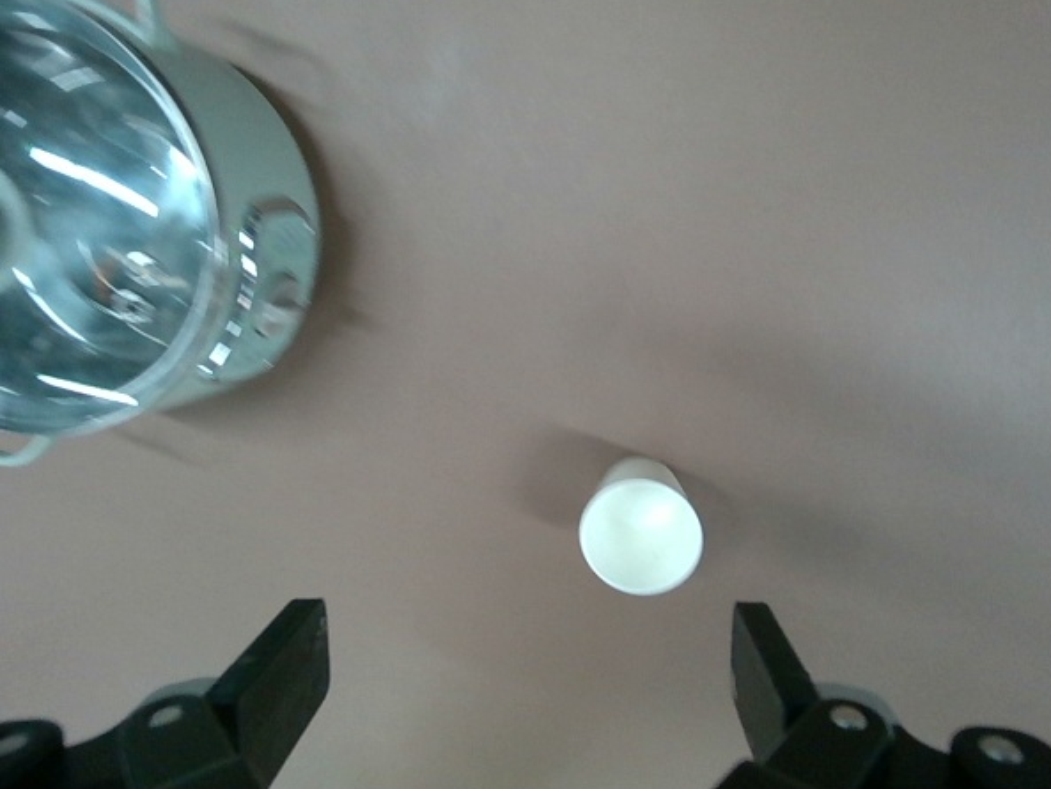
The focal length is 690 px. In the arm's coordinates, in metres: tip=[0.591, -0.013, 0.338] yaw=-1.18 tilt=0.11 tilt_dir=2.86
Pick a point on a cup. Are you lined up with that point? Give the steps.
Cup: pixel (640, 527)
Spot straight below the gripper: (591, 381)
Gap right in the image ~ 0.034 m
Gap up in the image ~ -0.086 m
Image right, in the arm's axes = (cos(yaw), sin(yaw)) = (cos(-1.18), sin(-1.18)) = (0.381, -0.925)
Image up, in the arm's axes = (-sin(yaw), cos(yaw)) = (0.925, 0.381)
Move = gap right * image right + gap up * image up = 0.034 * (0.381, -0.925) + (-0.086) * (0.925, 0.381) = (-0.067, -0.064) m
Target = tip + move = (0.591, -0.013) + (-0.067, -0.064) = (0.524, -0.077) m
Length of the move = sqrt((-0.067)**2 + (-0.064)**2) = 0.093 m
Lined up (within 0.02 m)? 0.093 >= 0.02, so no
